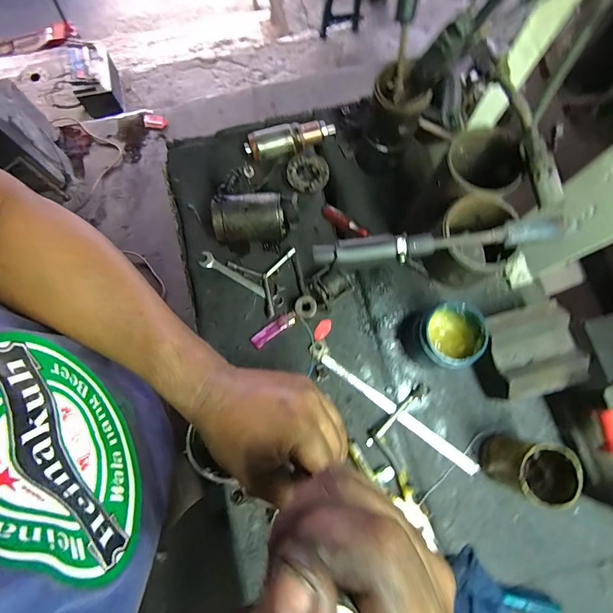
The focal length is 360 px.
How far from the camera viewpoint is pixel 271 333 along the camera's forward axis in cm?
60.7

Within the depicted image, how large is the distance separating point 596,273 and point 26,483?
186.6 centimetres

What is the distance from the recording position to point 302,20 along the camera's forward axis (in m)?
2.087

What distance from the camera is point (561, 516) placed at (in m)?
0.538

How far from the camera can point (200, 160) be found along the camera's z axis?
672 mm

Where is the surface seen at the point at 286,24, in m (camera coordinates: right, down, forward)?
(-0.122, -1.690, 2.187)

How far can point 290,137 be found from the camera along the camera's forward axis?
64.7 centimetres

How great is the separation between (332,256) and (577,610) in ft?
2.027

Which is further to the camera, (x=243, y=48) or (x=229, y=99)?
(x=243, y=48)

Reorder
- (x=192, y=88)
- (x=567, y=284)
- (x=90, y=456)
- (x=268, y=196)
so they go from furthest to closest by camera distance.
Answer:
(x=192, y=88) > (x=567, y=284) > (x=268, y=196) > (x=90, y=456)

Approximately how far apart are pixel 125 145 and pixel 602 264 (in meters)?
2.060

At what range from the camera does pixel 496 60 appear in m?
0.433

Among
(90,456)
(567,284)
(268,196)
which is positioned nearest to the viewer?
(90,456)

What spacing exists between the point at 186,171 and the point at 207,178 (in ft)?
0.141

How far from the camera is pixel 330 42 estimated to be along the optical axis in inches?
81.39

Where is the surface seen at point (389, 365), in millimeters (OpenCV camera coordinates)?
(135, 96, 592)

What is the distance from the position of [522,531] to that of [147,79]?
2430mm

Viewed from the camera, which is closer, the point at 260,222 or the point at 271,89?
the point at 260,222

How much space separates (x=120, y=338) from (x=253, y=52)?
7.645ft

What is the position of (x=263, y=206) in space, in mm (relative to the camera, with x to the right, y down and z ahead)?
(-70, -163, 594)

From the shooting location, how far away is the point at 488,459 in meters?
0.537

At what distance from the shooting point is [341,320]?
2.016 feet

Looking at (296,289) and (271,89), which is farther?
(271,89)
